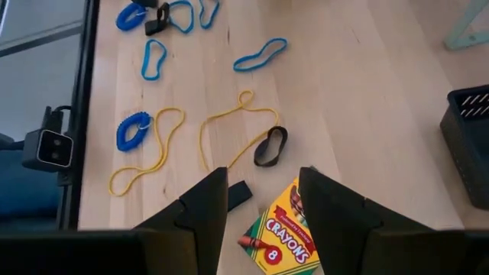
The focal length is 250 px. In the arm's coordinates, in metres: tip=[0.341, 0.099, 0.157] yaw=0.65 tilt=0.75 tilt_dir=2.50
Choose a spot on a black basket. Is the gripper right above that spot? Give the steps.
Black basket: pixel (464, 125)
Where the gripper would land: (292, 208)
Offset right in the image ≈ 0.152 m
Offset up in the image ≈ 0.063 m
Image right, in the arm's axes = (cos(yaw), sin(yaw)) = (cos(0.65), sin(0.65)) = (0.796, 0.605)
Image up, in the arm's axes = (-sin(yaw), cos(yaw)) = (-0.605, 0.796)
Move = offset right × image right + offset up × image up = 0.152 × (0.796, 0.605) + 0.063 × (-0.605, 0.796) = (0.083, 0.142) m
Goal = tip + move = (0.341, 0.099) + (0.083, 0.142) = (0.424, 0.241) m
Length of the move = √(0.083² + 0.142²) = 0.164 m
Lined up (within 0.02 m)? 0.164 ≥ 0.02, so no
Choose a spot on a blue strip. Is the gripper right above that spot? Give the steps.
Blue strip: pixel (276, 40)
Where the gripper would land: (292, 208)
Offset right in the image ≈ -0.008 m
Offset up in the image ≈ 0.224 m
Image right, in the arm's axes = (cos(yaw), sin(yaw)) = (cos(0.65), sin(0.65)) = (0.796, 0.605)
Image up, in the arm's axes = (-sin(yaw), cos(yaw)) = (-0.605, 0.796)
Move = offset right × image right + offset up × image up = -0.008 × (0.796, 0.605) + 0.224 × (-0.605, 0.796) = (-0.142, 0.173) m
Goal = tip + move = (0.341, 0.099) + (-0.142, 0.173) = (0.199, 0.272) m
Length of the move = √((-0.142)² + 0.173²) = 0.224 m
Lined up (within 0.02 m)? 0.224 ≥ 0.02, so no
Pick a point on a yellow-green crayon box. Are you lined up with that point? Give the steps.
Yellow-green crayon box: pixel (276, 241)
Where the gripper would land: (292, 208)
Offset right in the image ≈ -0.018 m
Offset up in the image ≈ -0.033 m
Image right, in the arm's axes = (cos(yaw), sin(yaw)) = (cos(0.65), sin(0.65)) = (0.796, 0.605)
Image up, in the arm's axes = (-sin(yaw), cos(yaw)) = (-0.605, 0.796)
Move = offset right × image right + offset up × image up = -0.018 × (0.796, 0.605) + (-0.033) × (-0.605, 0.796) = (0.006, -0.037) m
Goal = tip + move = (0.341, 0.099) + (0.006, -0.037) = (0.347, 0.062) m
Length of the move = √(0.006² + (-0.037)²) = 0.037 m
Lined up (within 0.02 m)? 0.037 ≥ 0.02, so no
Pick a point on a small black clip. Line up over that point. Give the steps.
Small black clip: pixel (155, 26)
Where the gripper would land: (292, 208)
Offset right in the image ≈ -0.195 m
Offset up in the image ≈ 0.279 m
Image right, in the arm's axes = (cos(yaw), sin(yaw)) = (cos(0.65), sin(0.65)) = (0.796, 0.605)
Image up, in the arm's axes = (-sin(yaw), cos(yaw)) = (-0.605, 0.796)
Move = offset right × image right + offset up × image up = -0.195 × (0.796, 0.605) + 0.279 × (-0.605, 0.796) = (-0.324, 0.104) m
Goal = tip + move = (0.341, 0.099) + (-0.324, 0.104) = (0.017, 0.203) m
Length of the move = √((-0.324)² + 0.104²) = 0.340 m
Already lined up (within 0.02 m)? 0.340 ≥ 0.02, so no
